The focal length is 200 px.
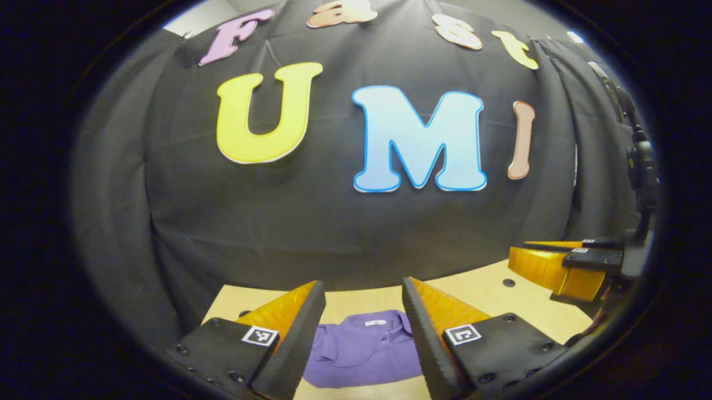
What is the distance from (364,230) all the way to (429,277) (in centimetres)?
32.3

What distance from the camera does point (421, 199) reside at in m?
0.531

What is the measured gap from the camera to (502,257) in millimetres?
678

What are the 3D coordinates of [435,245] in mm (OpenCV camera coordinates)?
(256, 166, 585)

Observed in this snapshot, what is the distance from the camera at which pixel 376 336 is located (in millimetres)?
390

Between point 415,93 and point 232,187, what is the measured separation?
627mm

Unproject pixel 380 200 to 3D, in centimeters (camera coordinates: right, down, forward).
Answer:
(6.8, 0.0, 54.0)

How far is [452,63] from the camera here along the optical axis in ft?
1.374

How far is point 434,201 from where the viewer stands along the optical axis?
53.6cm

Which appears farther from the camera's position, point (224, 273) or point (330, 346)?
point (224, 273)

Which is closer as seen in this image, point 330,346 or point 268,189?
point 330,346

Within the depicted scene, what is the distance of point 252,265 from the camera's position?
1.996 feet

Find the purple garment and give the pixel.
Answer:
(364, 357)

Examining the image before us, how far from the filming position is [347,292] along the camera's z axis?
0.600 metres

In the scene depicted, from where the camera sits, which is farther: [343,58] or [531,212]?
[531,212]

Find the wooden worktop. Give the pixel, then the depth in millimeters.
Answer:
(494,289), 477 millimeters

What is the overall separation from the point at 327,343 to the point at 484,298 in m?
0.476

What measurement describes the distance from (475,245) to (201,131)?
1088mm

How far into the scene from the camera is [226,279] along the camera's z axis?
62.0 cm
